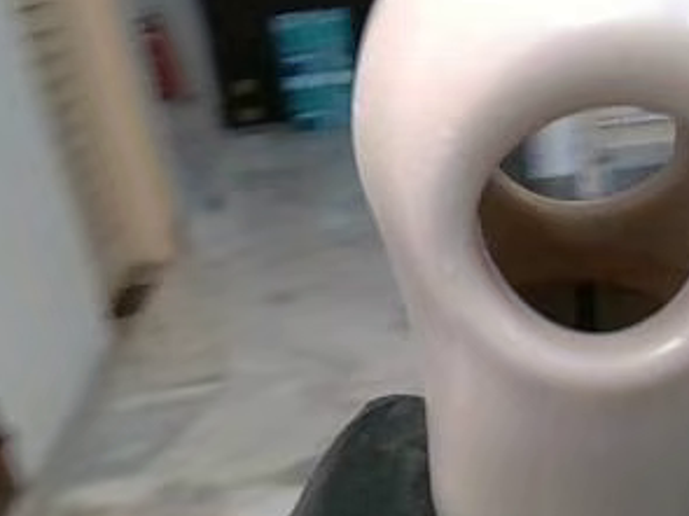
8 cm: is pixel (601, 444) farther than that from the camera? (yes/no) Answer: no
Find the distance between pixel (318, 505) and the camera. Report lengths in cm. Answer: 7.3 cm
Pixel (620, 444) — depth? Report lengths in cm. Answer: 5.8 cm
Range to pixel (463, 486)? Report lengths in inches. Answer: 2.5 in
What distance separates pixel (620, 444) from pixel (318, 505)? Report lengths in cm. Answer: 2.6 cm
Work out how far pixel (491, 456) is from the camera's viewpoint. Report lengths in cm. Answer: 6.1 cm
